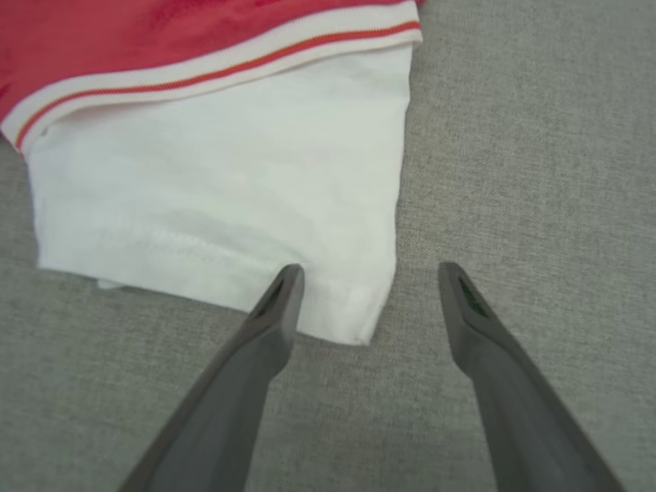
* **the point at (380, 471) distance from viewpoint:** 10.5 cm
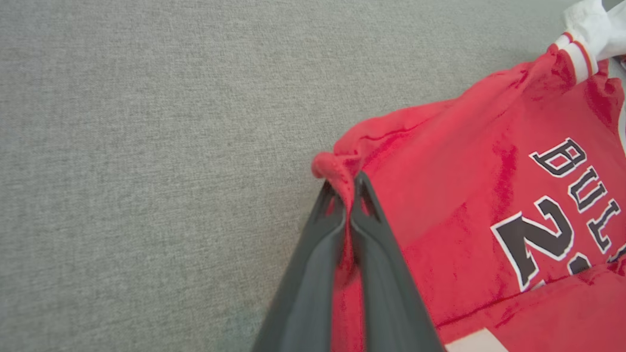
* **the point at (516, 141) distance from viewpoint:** 21.6 cm
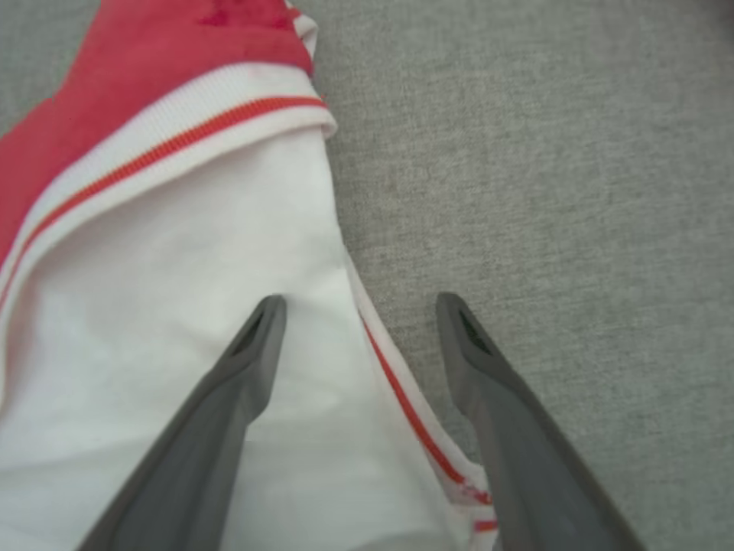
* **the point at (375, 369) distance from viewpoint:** 10.2 cm
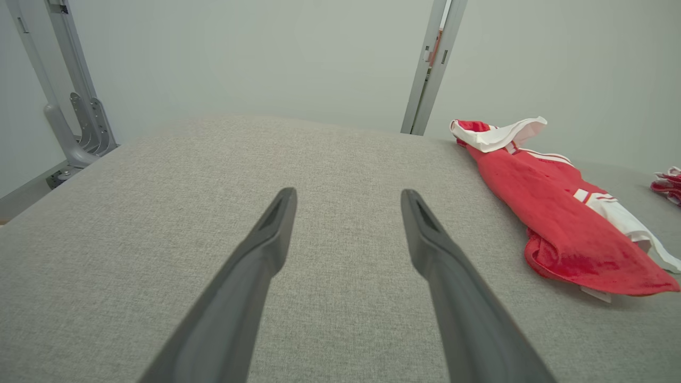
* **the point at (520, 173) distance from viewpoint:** 30.7 cm
